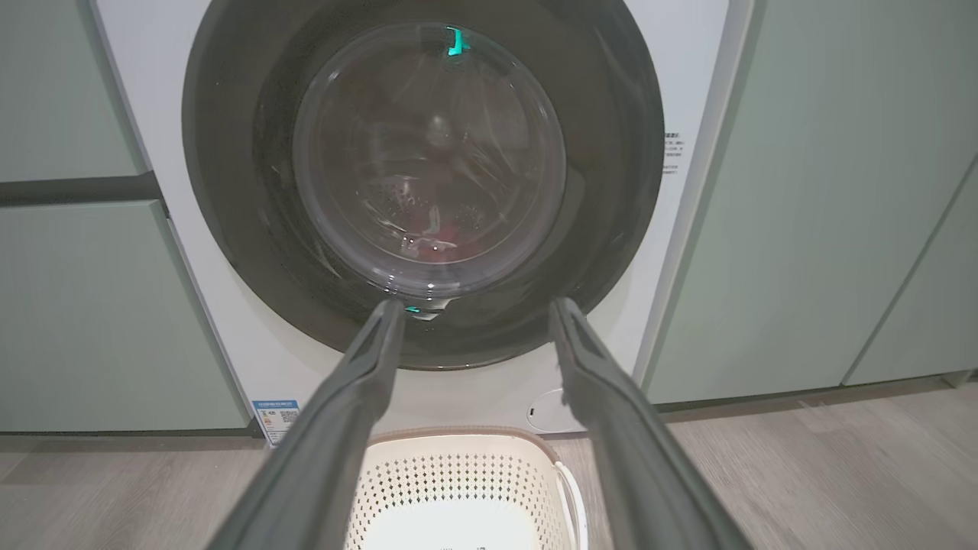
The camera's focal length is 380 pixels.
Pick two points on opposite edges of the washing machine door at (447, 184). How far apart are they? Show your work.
True size ≈ 47.4 cm
Endpoints: (193, 184), (659, 184)
Apparent size = 659 − 193 = 466 px
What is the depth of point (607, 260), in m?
0.447
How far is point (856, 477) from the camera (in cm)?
61.3
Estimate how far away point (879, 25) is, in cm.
38.1
